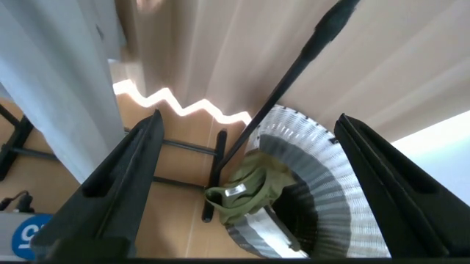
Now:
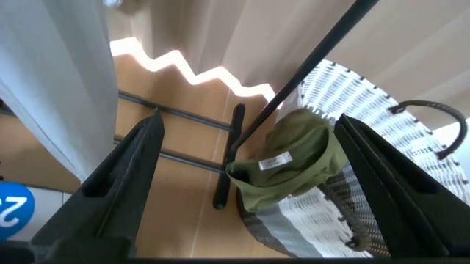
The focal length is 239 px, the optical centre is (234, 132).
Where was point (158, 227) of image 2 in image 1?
[156, 240]
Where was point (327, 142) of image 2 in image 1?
[265, 178]
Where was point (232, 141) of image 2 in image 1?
[216, 163]
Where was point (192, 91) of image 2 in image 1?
[180, 122]
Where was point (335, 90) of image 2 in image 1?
[290, 125]
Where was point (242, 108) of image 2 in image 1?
[224, 134]
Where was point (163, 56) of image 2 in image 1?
[154, 94]
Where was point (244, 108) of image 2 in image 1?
[226, 133]
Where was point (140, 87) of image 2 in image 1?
[136, 122]
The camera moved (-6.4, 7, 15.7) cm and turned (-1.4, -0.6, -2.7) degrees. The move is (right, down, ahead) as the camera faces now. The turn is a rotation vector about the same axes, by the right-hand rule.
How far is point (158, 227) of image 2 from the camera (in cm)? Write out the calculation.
Match in image 1: (156, 240)
Lens distortion: small
With the camera's turn undone = (156, 240) rotated by (1.4, 0.6, 2.7) degrees = (155, 229)
Parallax in x = 155 − 158 = -3 px, too small to triangulate
Depth by eye ≈ 71.5 cm
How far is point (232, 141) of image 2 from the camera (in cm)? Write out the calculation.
Match in image 1: (216, 163)
Lens distortion: small
With the camera's turn undone = (216, 163) rotated by (1.4, 0.6, 2.7) degrees = (217, 156)
Parallax in x = 217 − 232 = -15 px
Pixels from centre = 217 − 234 = -17 px
Depth = (focal length × move right − pixels from centre × move ahead) / parallax = (239 × (-6.4) − (-17) × 15.7) / (-15) = (-1529.6 − (-266.9)) / (-15) = -1262.7 / (-15) = 84.2 cm
